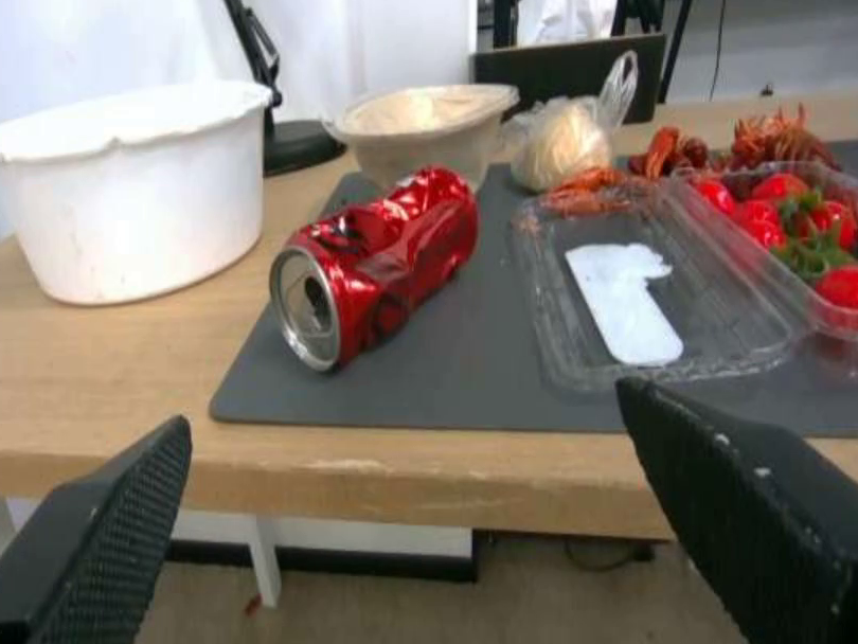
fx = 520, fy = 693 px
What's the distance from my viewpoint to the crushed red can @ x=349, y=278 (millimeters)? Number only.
266

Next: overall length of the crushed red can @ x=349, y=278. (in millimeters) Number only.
138

